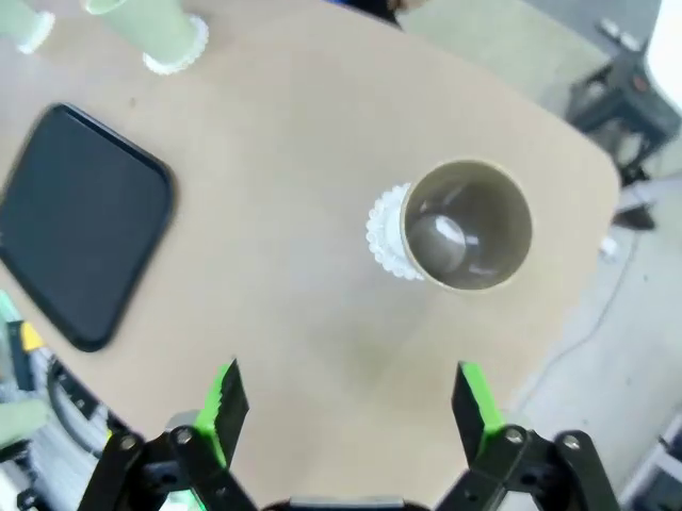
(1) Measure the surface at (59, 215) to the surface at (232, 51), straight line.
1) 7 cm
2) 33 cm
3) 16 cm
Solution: 2
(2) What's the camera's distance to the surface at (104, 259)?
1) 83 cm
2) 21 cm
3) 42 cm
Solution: 3
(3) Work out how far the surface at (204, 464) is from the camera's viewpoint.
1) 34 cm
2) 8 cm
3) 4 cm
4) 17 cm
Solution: 2
